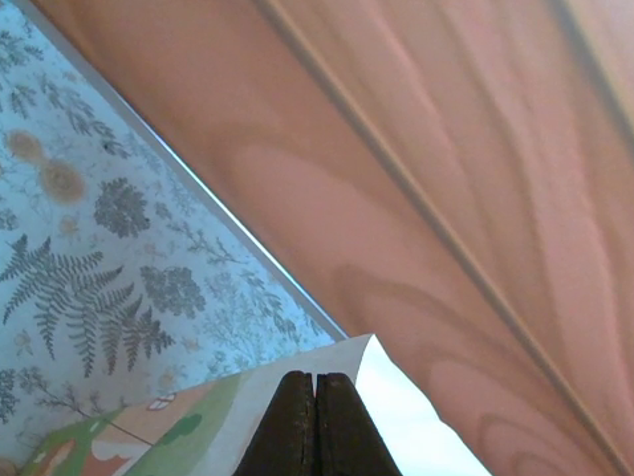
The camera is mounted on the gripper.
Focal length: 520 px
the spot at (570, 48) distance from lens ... 432mm.
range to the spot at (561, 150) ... 491mm.
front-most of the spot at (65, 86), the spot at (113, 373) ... The spot at (113, 373).
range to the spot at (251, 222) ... 628mm.
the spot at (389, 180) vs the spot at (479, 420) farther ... The spot at (479, 420).
